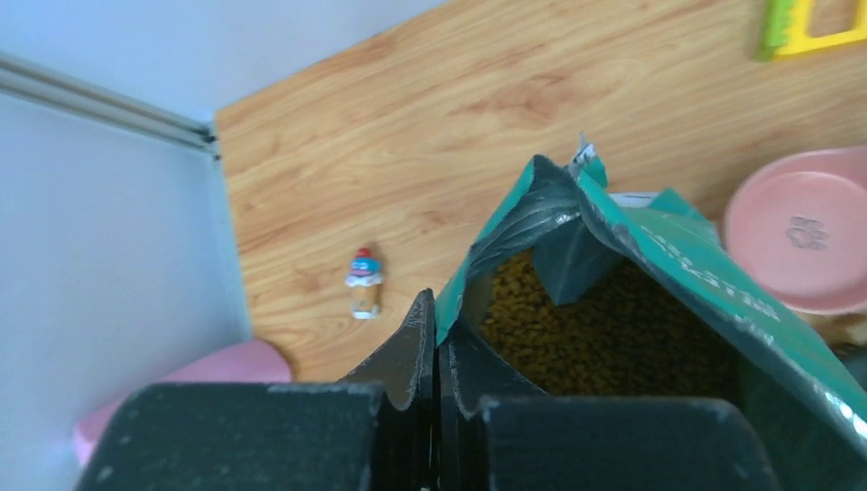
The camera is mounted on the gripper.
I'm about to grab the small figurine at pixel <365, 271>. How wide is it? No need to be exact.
4 cm
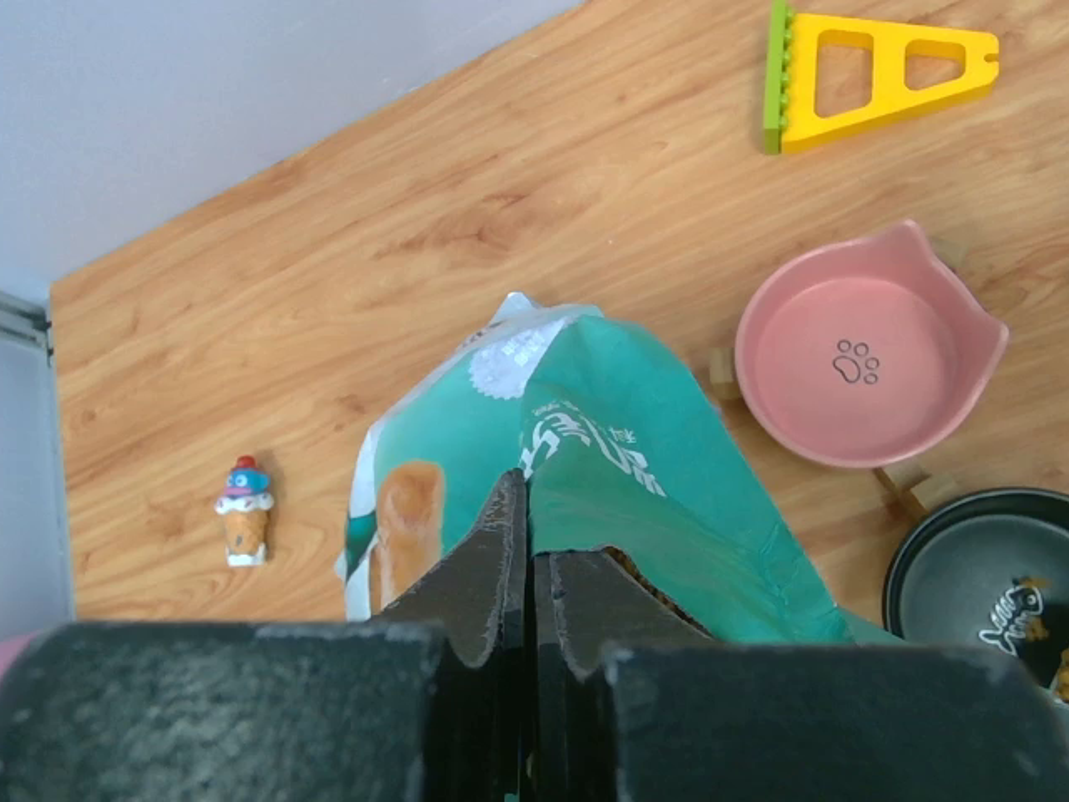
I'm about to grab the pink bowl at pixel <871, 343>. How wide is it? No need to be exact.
13 cm
